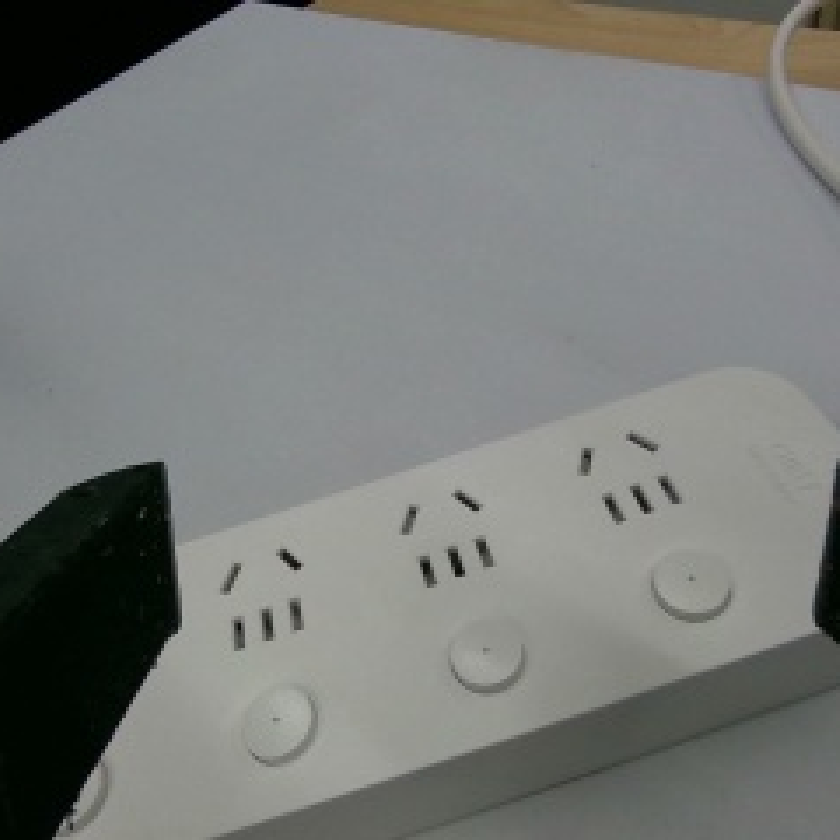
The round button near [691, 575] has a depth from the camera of 5.8 inches.
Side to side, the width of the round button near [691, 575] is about 0.5 inches.
